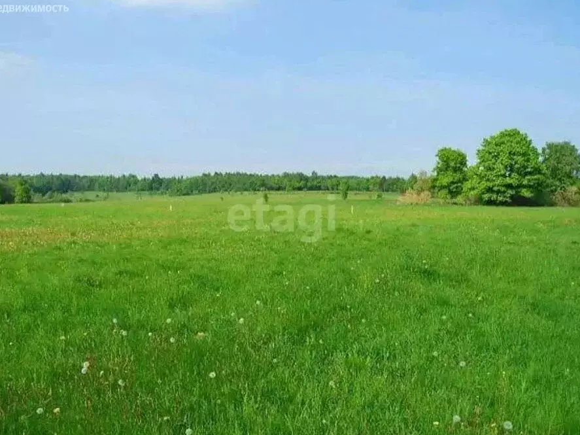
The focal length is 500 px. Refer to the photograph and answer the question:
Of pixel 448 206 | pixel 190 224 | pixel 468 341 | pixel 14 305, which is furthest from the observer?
pixel 448 206

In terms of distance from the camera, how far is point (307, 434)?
4660 mm

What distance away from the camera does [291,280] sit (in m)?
11.5

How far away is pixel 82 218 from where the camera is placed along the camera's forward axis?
123 ft

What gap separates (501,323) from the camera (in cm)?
848

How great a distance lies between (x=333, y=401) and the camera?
540 cm

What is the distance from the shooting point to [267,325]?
7.97 metres

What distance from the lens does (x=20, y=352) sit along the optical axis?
6645 mm

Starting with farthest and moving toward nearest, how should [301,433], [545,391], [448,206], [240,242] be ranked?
[448,206], [240,242], [545,391], [301,433]

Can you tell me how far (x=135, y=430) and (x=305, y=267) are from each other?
893 cm

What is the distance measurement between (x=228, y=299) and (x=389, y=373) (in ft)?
14.2

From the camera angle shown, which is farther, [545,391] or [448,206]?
[448,206]

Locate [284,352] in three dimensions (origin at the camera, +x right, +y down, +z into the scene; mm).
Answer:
(-73, 1862, 6852)

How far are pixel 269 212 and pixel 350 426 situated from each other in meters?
43.2

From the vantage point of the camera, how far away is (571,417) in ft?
17.1

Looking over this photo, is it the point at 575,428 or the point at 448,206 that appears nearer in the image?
the point at 575,428

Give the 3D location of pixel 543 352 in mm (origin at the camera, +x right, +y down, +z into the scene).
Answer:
(3604, 1925, 7104)

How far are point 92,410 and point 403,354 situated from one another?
4.06 m

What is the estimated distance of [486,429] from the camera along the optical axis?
486cm

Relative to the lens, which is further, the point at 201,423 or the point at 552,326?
the point at 552,326

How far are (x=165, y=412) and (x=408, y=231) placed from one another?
2143 centimetres

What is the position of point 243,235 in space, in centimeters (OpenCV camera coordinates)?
(-211, 81, 2250)

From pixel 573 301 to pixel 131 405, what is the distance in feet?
30.3
